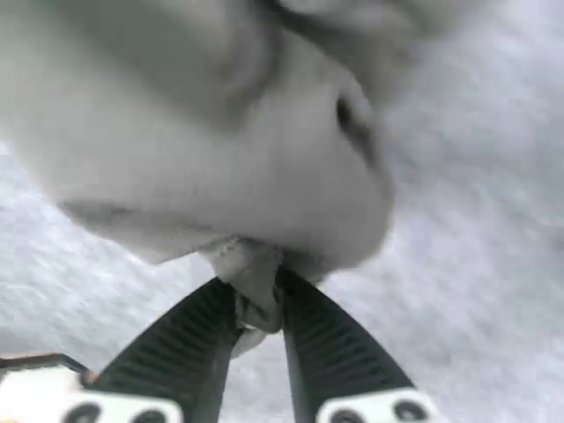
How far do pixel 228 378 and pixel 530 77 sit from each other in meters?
0.21

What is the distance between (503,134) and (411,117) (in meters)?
0.03

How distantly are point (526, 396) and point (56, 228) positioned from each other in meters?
0.24

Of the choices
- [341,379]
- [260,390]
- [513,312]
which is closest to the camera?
[341,379]

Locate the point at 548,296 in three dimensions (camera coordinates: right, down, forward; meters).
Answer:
(0.107, 0.035, 0.166)

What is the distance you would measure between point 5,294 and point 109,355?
65 mm

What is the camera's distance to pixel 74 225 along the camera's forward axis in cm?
17.9

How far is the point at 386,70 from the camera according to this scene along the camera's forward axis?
122 mm

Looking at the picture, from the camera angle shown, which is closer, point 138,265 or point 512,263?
point 512,263

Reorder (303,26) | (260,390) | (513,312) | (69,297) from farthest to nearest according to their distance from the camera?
(260,390) > (69,297) > (513,312) > (303,26)

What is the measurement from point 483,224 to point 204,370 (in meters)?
0.12

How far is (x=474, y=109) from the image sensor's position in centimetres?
12.6

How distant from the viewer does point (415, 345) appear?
19.5cm

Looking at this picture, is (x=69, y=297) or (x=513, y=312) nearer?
(x=513, y=312)

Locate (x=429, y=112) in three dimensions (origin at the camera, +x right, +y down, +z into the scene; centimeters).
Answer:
(4.5, -3.2, 12.8)

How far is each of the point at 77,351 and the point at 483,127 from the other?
24.2 centimetres

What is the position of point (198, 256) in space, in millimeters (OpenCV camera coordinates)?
(-41, 20, 179)

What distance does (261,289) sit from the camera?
0.394 ft

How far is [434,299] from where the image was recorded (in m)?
0.17

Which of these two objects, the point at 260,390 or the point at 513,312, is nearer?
the point at 513,312

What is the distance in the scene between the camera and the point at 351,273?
0.569 ft

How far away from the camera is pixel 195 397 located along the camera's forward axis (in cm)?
7.9

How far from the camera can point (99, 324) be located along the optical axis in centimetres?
21.8
